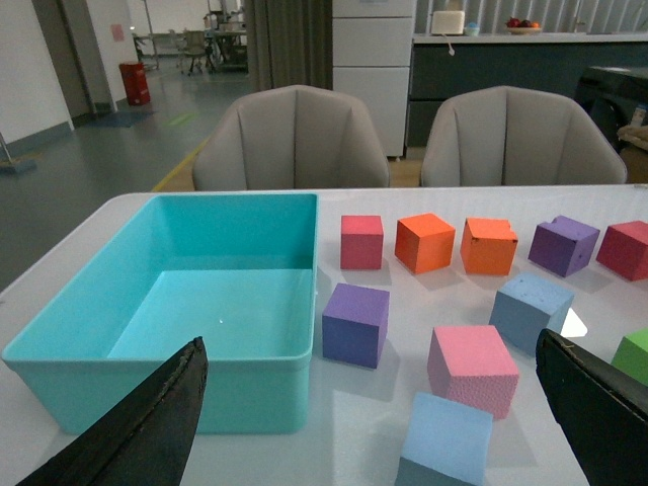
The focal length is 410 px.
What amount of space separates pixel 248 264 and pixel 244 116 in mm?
563

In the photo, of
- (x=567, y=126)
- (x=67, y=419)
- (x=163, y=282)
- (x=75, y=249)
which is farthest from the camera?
(x=567, y=126)

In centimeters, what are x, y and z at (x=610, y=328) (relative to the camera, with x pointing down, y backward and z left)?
(9.4, -47.1, -33.7)

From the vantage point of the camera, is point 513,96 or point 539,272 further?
point 513,96

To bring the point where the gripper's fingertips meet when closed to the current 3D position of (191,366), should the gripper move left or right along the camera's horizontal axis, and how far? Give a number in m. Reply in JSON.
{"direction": "left", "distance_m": 0.038}

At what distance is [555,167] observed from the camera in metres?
1.01

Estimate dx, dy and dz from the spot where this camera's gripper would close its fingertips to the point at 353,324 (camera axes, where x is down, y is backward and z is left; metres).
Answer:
(0.053, -0.293, -0.020)

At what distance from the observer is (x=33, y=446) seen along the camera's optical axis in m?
0.35

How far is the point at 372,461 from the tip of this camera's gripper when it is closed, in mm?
283

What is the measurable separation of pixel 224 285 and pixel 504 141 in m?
0.84

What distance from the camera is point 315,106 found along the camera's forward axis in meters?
1.02

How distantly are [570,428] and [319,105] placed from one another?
1012 millimetres

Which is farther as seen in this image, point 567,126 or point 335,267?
point 567,126

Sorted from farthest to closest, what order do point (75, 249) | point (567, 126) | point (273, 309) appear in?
point (567, 126)
point (75, 249)
point (273, 309)

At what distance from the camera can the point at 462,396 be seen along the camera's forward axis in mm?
346

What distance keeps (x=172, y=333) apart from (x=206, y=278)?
0.11 meters

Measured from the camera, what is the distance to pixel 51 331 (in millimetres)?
352

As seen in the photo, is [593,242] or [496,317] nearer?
[496,317]

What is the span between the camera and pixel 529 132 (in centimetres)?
101.9

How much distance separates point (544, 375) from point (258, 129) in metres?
1.01

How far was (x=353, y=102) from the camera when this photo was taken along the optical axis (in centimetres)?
101.1

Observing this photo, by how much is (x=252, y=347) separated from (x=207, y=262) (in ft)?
0.65

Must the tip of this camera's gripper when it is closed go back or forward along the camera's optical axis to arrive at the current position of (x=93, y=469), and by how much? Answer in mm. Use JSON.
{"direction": "back", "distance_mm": 40}

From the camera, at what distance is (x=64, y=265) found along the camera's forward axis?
613 mm

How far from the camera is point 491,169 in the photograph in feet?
3.41

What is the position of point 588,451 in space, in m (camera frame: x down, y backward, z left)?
(0.042, -0.083, -0.055)

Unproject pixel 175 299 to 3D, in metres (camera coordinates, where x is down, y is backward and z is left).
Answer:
(0.066, -0.530, 0.195)
